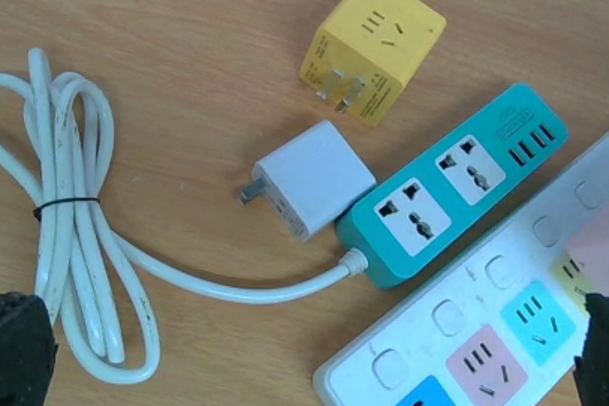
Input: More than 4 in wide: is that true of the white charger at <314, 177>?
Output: No.
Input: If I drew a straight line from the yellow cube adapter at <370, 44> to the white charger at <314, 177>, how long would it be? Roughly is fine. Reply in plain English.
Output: I get 3 in.
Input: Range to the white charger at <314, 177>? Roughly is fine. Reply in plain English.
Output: I'd estimate 13 in.
